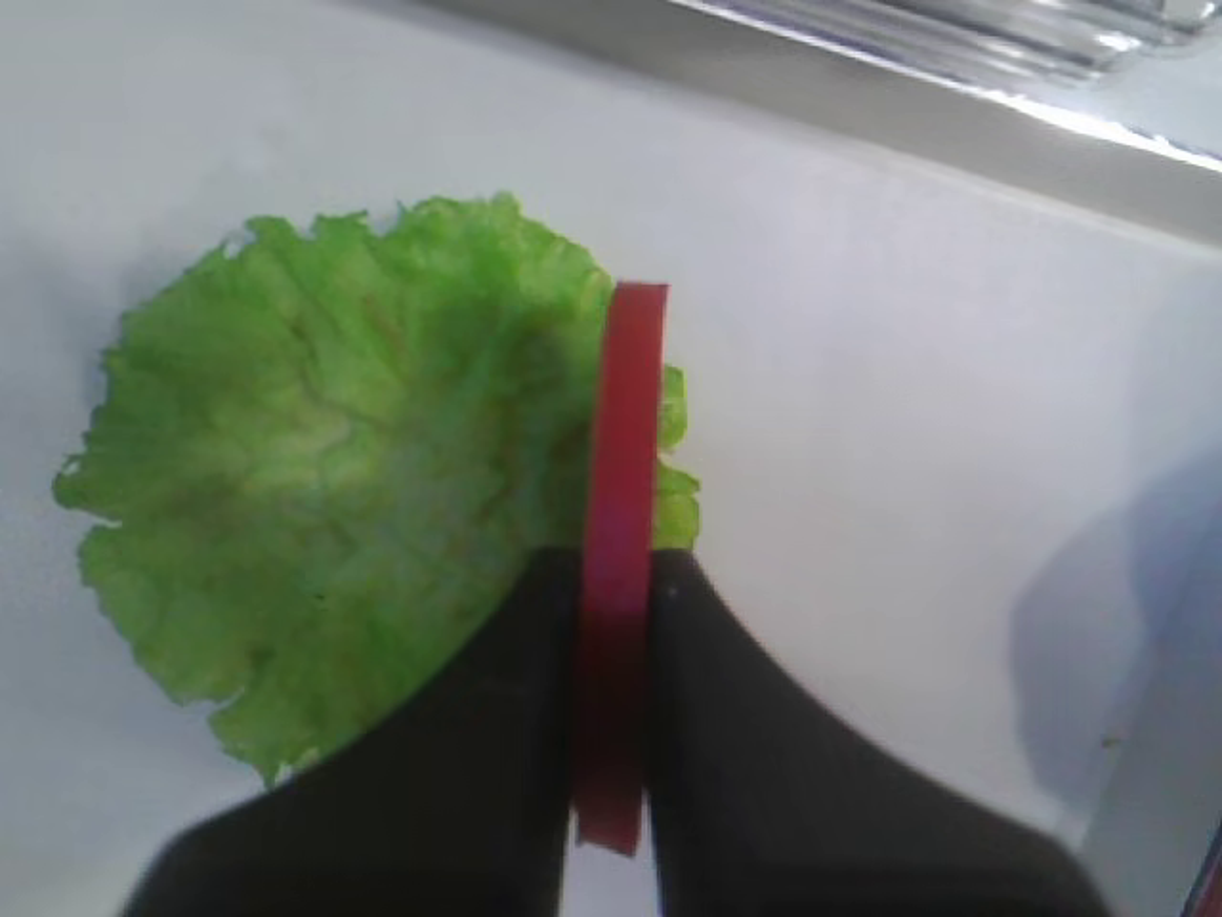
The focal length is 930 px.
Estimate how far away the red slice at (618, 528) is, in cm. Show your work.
Actual span ~ 7.1 cm
Edge pixels: (603, 846), (631, 283)
Span in the image = sqrt((631 - 603)**2 + (846 - 283)**2) = 564 px
Depth = focal length * actual span / span in the image = 930 * 7.1 / 564 = 11.7 cm
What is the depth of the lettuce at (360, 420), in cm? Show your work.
Actual span ~ 12.0 cm
Edge pixels: (124, 634), (562, 239)
Span in the image = sqrt((562 - 124)**2 + (634 - 239)**2) = 590 px
Depth = focal length * actual span / span in the image = 930 * 12.0 / 590 = 18.9 cm
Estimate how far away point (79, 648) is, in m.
0.21
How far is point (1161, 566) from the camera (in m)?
0.20
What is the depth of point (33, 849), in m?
0.21
